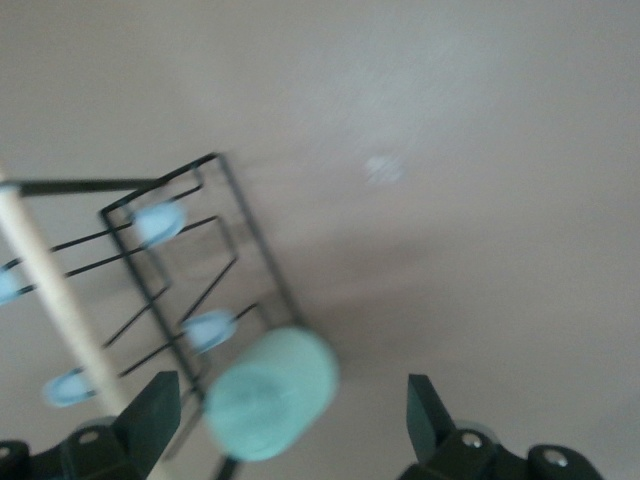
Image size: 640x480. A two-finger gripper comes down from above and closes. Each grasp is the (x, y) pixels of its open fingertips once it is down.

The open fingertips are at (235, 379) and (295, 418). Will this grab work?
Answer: No

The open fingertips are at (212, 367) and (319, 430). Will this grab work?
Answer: Yes

